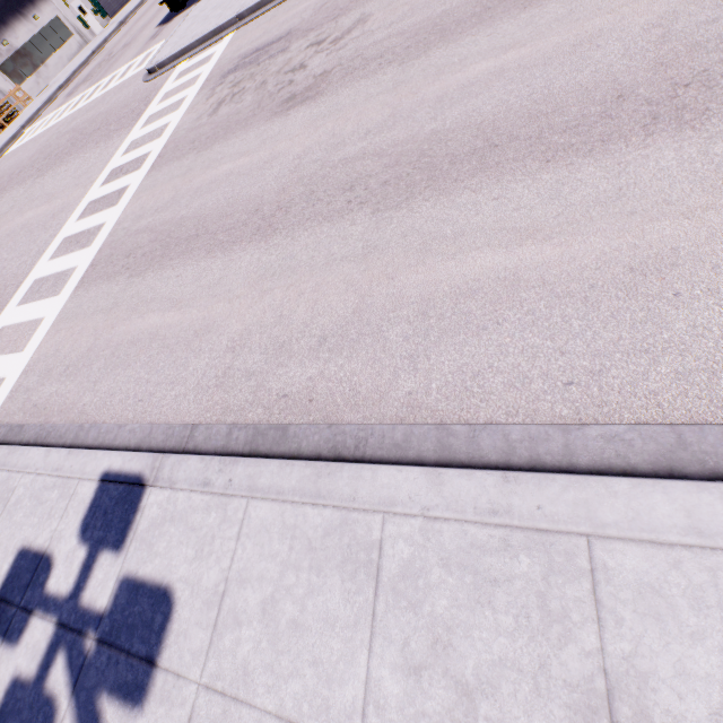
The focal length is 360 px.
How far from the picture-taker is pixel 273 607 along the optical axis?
2.60m

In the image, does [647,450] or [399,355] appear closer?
[647,450]

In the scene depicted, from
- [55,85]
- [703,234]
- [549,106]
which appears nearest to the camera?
[703,234]

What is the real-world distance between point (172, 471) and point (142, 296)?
3912mm

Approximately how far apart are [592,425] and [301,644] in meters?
2.47

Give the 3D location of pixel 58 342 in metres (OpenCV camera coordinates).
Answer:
(-5.63, -0.35, 6.71)

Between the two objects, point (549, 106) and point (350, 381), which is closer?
point (350, 381)

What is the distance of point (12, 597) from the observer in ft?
12.2

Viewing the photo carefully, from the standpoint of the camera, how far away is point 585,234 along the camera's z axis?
10.8ft

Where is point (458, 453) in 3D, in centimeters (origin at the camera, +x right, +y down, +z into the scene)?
(74, 71, 277)

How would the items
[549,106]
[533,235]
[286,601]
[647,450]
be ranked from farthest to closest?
[549,106], [533,235], [286,601], [647,450]

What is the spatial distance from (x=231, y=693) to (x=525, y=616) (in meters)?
2.02

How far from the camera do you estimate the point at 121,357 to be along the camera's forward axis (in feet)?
18.2

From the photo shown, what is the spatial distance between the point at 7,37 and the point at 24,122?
40.3 feet

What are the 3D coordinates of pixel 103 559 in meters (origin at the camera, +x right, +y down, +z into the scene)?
(-2.46, 1.89, 3.45)

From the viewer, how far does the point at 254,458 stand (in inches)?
129

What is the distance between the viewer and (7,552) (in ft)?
13.3

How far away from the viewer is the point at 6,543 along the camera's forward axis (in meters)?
4.15

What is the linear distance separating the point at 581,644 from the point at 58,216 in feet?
48.4

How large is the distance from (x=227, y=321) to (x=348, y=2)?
9724mm

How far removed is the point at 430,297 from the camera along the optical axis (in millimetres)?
3680

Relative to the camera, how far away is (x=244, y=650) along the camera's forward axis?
2.54 meters

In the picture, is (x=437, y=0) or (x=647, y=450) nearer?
(x=647, y=450)
